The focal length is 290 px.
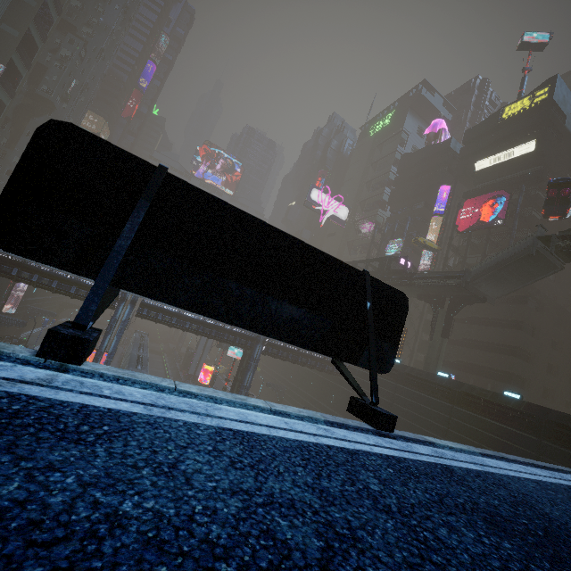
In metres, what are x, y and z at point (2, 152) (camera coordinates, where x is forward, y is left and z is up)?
(57.38, 56.93, 26.80)

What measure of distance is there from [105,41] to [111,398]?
303ft

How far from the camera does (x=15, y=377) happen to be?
7.25 ft

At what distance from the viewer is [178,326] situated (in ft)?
91.6

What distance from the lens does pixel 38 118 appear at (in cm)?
5919

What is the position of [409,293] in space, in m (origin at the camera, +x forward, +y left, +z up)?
(37.41, -16.31, -1.11)

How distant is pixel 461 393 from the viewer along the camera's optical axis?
24266mm

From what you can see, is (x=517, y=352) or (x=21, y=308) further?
(x=21, y=308)

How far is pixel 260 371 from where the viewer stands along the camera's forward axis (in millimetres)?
57562

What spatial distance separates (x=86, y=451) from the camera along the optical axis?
1613 mm

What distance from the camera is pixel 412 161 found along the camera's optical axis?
5766 cm

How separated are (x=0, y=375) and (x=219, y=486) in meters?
1.90

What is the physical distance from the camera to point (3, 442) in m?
1.47

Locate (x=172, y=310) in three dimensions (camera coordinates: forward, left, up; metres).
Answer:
(27.38, 10.82, -2.35)

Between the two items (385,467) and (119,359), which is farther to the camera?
(119,359)

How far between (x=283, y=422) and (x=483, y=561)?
200 cm

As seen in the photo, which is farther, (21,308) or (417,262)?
(417,262)

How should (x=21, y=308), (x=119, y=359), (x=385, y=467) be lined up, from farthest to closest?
1. (x=119, y=359)
2. (x=21, y=308)
3. (x=385, y=467)

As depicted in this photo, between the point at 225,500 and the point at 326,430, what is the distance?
7.58 feet

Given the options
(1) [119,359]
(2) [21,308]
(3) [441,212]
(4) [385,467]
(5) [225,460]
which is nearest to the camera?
(5) [225,460]

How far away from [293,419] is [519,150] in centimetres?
5081

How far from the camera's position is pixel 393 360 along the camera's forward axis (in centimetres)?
692

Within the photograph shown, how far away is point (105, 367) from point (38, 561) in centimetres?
242
